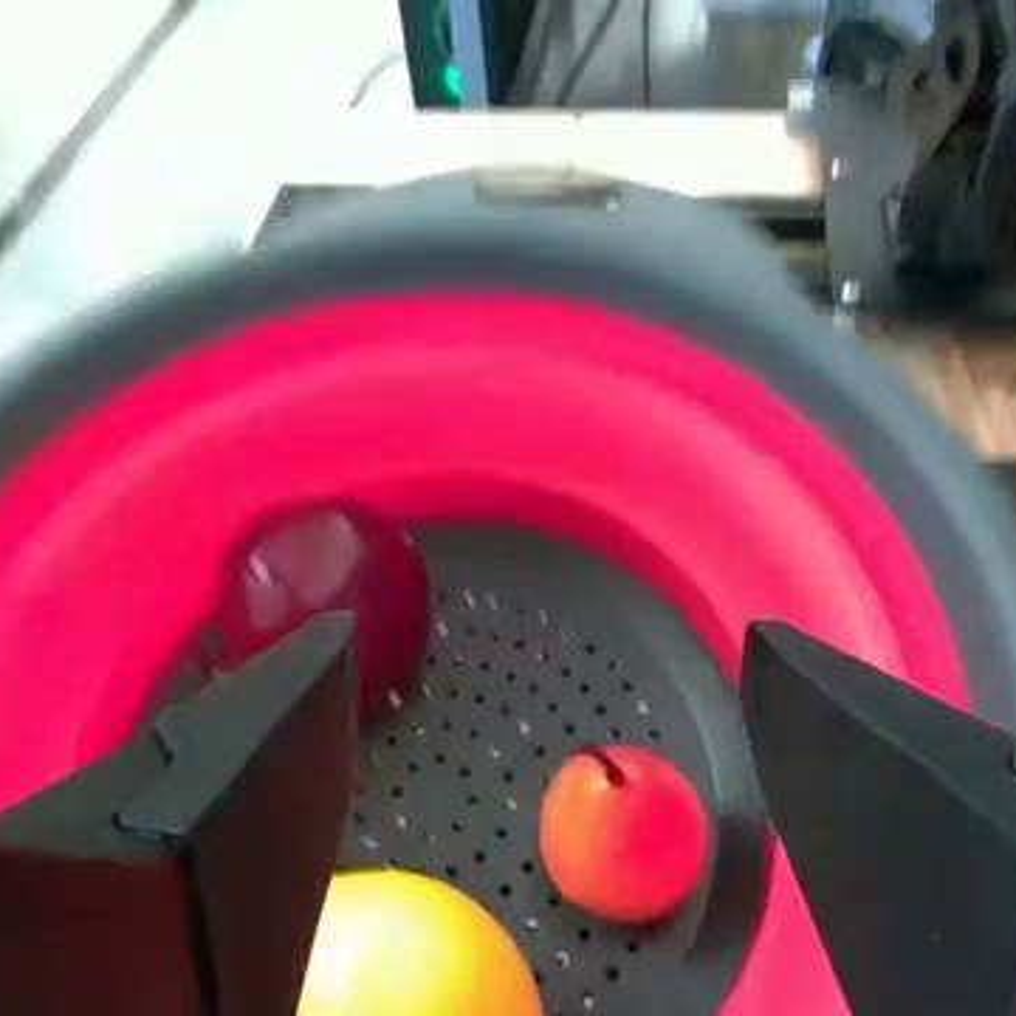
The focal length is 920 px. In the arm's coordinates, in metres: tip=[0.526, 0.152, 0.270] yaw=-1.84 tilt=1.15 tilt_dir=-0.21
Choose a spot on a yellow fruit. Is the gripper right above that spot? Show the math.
Yellow fruit: at (410, 955)
Going straight down, the gripper lands at: (597, 973)
Offset right in the picture ≈ -0.029 m
Offset up in the picture ≈ -0.012 m
Picture right, in the arm's axes = (cos(yaw), sin(yaw)) = (cos(-1.84), sin(-1.84)) = (-0.266, -0.964)
Picture up, in the arm's axes = (-sin(yaw), cos(yaw)) = (0.964, -0.266)
Move = offset right · picture right + offset up · picture up = -0.029 · (-0.266, -0.964) + (-0.012) · (0.964, -0.266) = (-0.004, 0.031) m
New position = tip + move = (0.526, 0.152) + (-0.004, 0.031) = (0.522, 0.183) m
Distance to move = √((-0.004)² + 0.031²) = 0.031 m
Lined up (within 0.02 m)? 0.031 ≥ 0.02, so no
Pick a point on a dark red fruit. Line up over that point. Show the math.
Dark red fruit: at (323, 577)
Going straight down, the gripper lands at: (597, 973)
Offset right in the picture ≈ -0.049 m
Offset up in the picture ≈ 0.061 m
Picture right, in the arm's axes = (cos(yaw), sin(yaw)) = (cos(-1.84), sin(-1.84)) = (-0.266, -0.964)
Picture up, in the arm's axes = (-sin(yaw), cos(yaw)) = (0.964, -0.266)
Move = offset right · picture right + offset up · picture up = -0.049 · (-0.266, -0.964) + 0.061 · (0.964, -0.266) = (0.072, 0.031) m
New position = tip + move = (0.526, 0.152) + (0.072, 0.031) = (0.598, 0.183) m
Distance to move = √(0.072² + 0.031²) = 0.078 m
Lined up before moving (within 0.02 m)? 0.078 ≥ 0.02, so no
